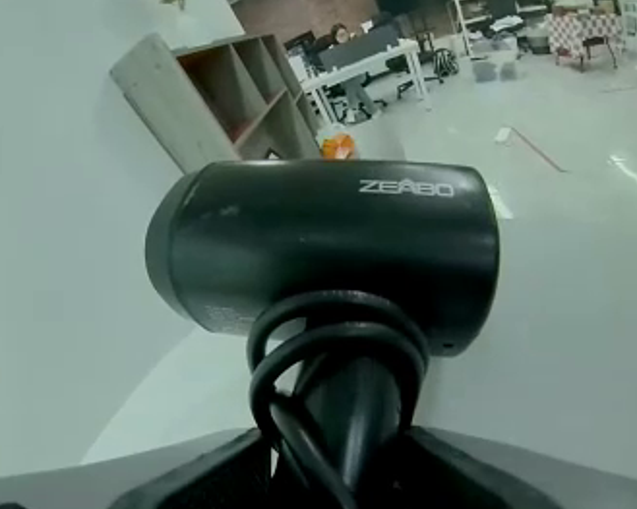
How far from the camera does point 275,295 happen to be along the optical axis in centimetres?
10.4

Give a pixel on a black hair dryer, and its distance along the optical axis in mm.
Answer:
[324,262], 100 mm

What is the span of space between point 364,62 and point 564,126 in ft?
6.933

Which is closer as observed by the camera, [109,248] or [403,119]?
[109,248]

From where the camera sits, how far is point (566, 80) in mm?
2567

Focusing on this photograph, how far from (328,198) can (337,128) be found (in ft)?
4.191

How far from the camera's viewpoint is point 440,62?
13.100ft

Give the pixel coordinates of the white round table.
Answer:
(634,378)

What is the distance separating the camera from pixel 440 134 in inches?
105.03

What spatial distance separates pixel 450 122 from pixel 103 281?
3.237m

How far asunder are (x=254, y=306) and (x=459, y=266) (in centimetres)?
7.5

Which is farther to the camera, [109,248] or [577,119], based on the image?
[577,119]

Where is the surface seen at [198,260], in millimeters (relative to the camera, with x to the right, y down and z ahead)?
(-45, 2, 106)

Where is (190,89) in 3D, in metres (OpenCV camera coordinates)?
(-0.244, -0.315, 0.509)

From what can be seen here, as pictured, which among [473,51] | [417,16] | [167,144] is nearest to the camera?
[167,144]

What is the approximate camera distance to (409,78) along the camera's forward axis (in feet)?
13.240

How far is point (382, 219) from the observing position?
3.89 inches

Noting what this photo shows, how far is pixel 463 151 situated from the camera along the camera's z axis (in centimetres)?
228.5

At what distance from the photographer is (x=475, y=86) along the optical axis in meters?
3.303
